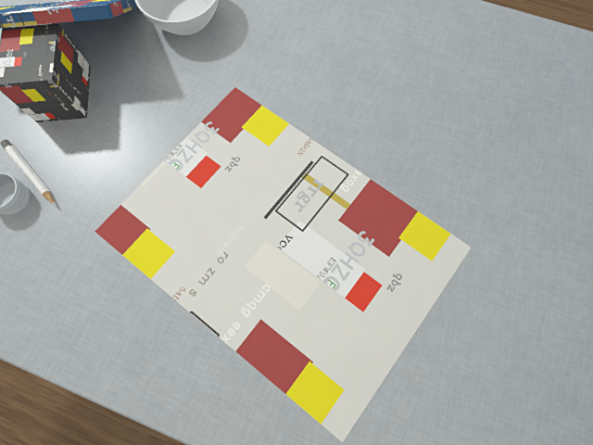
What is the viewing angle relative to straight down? approx. 18°
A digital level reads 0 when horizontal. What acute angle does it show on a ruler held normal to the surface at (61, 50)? approx. 0°
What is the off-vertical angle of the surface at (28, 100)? approx. 0°
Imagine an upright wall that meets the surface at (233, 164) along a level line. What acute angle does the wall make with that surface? approx. 90°
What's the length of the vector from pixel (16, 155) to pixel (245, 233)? approx. 0.249 m
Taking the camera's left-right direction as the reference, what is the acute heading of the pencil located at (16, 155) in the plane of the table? approx. 46°
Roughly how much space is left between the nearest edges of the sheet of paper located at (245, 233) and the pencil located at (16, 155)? approx. 0.047 m
